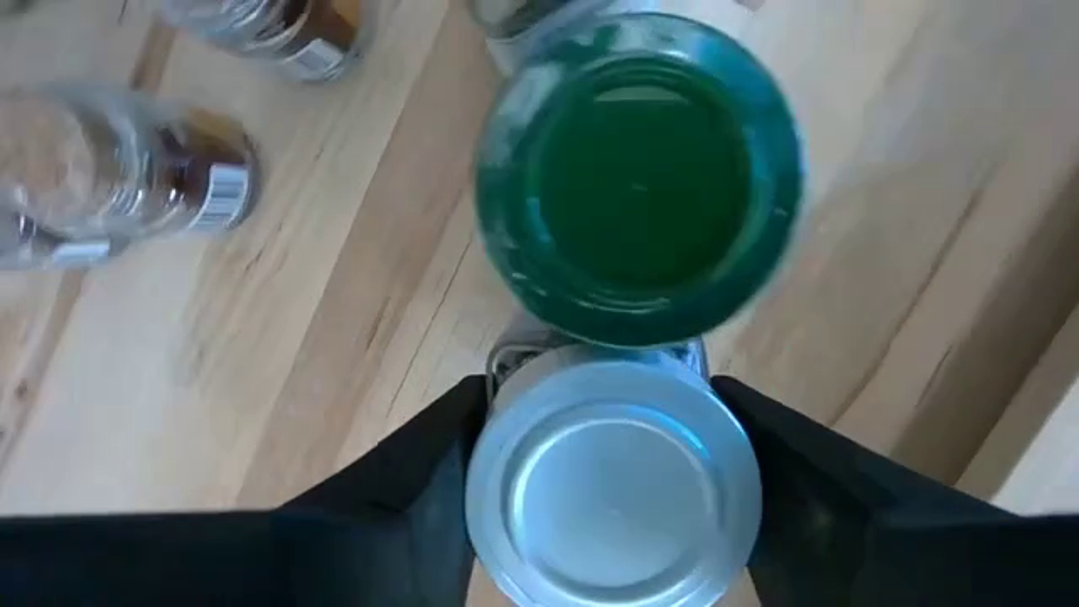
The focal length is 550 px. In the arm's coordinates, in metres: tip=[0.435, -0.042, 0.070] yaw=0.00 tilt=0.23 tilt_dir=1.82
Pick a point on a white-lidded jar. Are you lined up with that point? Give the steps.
White-lidded jar: at (611, 489)
Spot straight below the gripper: (597, 399)
Offset right in the picture: about 0.001 m
Offset up in the picture: about -0.003 m
Picture right, in the arm's axes = (cos(yaw), sin(yaw)) = (cos(0.00), sin(0.00)) = (1.000, 0.000)
Picture up, in the arm's axes = (-sin(yaw), cos(yaw)) = (0.000, 1.000)
Move = offset right * picture right + offset up * picture up = 0.001 * (1.000, 0.000) + (-0.003) * (0.000, 1.000) = (0.001, -0.003) m
Goal = tip + move = (0.435, -0.042) + (0.001, -0.003) = (0.436, -0.045) m
Distance to move = sqrt(0.001^2 + (-0.003)^2) = 0.003 m
Lined up (within 0.02 m)? 0.003 < 0.02, so yes
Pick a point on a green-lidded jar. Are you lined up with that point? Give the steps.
Green-lidded jar: at (638, 177)
Spot straight below the gripper: (597, 399)
Offset right in the picture: about 0.004 m
Offset up in the picture: about 0.040 m
Picture right, in the arm's axes = (cos(yaw), sin(yaw)) = (cos(0.00), sin(0.00)) = (1.000, 0.000)
Picture up, in the arm's axes = (-sin(yaw), cos(yaw)) = (0.000, 1.000)
Move = offset right * picture right + offset up * picture up = 0.004 * (1.000, 0.000) + 0.040 * (0.000, 1.000) = (0.004, 0.040) m
Goal = tip + move = (0.435, -0.042) + (0.004, 0.040) = (0.439, -0.002) m
Distance to move = sqrt(0.004^2 + 0.040^2) = 0.040 m
Lined up (within 0.02 m)? 0.040 >= 0.02, so no
